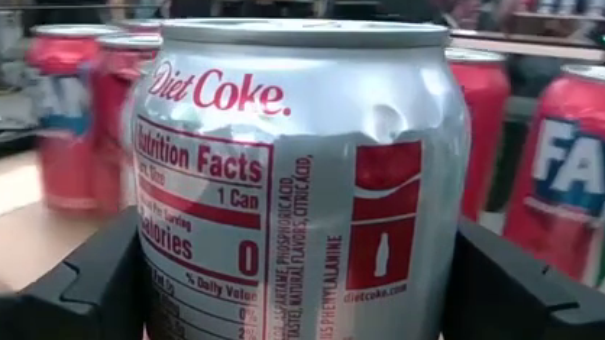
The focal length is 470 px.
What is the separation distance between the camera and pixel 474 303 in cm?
8.0

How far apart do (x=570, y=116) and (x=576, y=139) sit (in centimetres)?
1.0

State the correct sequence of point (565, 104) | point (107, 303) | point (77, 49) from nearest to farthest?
point (107, 303) → point (565, 104) → point (77, 49)

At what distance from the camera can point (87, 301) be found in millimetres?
61

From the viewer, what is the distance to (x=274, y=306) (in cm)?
7.1

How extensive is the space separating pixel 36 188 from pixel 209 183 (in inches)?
17.21

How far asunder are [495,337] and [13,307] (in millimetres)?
66

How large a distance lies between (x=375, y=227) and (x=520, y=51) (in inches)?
99.50

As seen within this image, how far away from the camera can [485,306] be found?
77mm

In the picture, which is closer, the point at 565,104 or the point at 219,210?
the point at 219,210

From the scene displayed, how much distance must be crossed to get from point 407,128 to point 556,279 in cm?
3.4

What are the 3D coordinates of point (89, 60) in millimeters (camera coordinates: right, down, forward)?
(-127, -66, 264)

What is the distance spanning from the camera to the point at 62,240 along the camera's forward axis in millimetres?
271

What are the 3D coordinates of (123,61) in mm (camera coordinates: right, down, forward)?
(-90, -55, 225)

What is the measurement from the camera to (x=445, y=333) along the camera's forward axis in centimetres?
8.9

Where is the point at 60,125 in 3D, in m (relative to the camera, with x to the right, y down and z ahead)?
(-0.150, -0.028, 0.273)

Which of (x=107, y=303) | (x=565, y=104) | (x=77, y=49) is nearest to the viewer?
(x=107, y=303)

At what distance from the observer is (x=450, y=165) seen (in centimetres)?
7.4

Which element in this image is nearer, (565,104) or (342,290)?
(342,290)

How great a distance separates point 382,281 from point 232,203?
26 millimetres

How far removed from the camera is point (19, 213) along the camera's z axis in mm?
298

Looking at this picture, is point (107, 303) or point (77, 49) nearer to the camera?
point (107, 303)

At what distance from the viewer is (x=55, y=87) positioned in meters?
0.264
